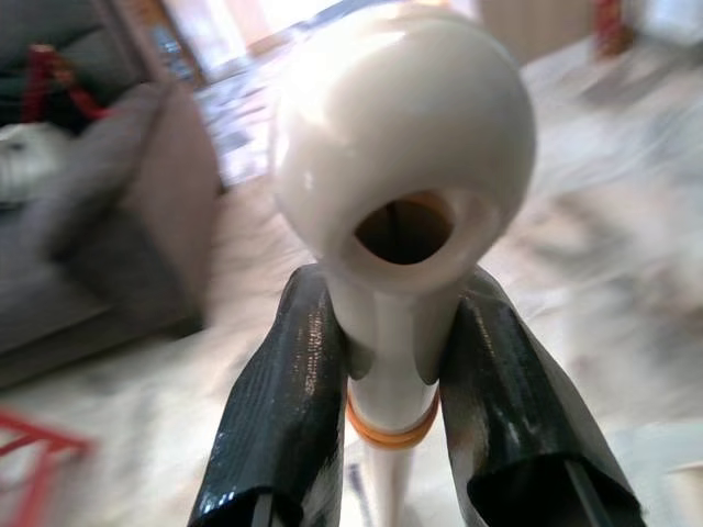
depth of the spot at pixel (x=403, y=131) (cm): 6.6
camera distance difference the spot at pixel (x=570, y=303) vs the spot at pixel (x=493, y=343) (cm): 84.7
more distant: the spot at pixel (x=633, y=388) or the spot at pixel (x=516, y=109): spot at pixel (x=633, y=388)
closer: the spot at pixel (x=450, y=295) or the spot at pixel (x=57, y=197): spot at pixel (x=450, y=295)
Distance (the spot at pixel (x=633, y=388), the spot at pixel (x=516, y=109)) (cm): 90.8
